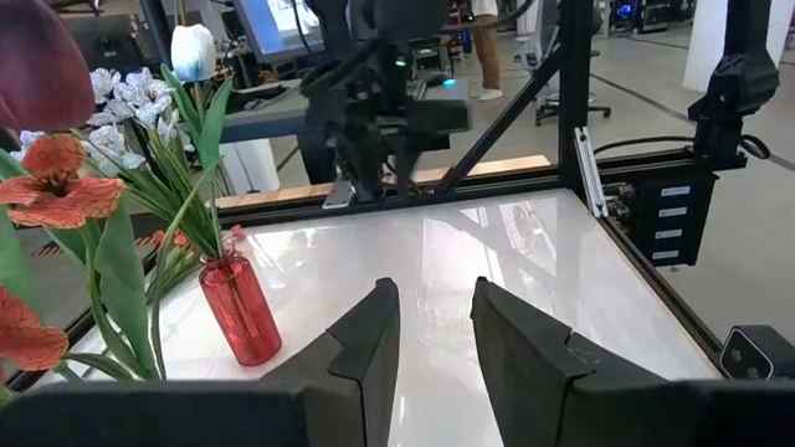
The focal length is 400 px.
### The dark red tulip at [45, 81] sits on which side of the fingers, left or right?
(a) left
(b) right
(a)

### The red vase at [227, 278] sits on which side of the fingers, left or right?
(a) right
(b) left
(b)

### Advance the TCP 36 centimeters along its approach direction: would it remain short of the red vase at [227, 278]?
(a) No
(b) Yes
(a)

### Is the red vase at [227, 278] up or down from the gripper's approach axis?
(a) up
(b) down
(b)

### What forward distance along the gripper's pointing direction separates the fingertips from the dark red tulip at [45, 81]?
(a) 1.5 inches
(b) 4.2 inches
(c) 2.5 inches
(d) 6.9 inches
(a)

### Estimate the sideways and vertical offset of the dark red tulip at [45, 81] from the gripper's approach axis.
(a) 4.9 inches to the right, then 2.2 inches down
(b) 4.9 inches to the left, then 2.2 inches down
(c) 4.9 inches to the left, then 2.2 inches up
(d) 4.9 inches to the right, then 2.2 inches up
(c)

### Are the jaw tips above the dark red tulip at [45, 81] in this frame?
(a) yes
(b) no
(b)

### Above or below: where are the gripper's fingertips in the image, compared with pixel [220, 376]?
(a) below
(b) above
(b)

